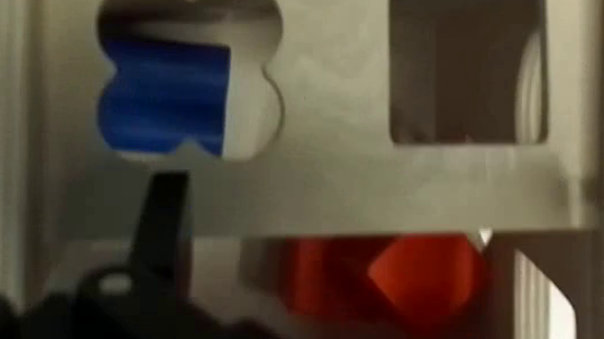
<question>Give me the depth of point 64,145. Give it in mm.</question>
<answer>It's about 159mm away.</answer>
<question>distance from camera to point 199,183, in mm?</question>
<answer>That's 163mm.</answer>
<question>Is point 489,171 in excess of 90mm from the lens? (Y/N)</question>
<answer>Y.</answer>
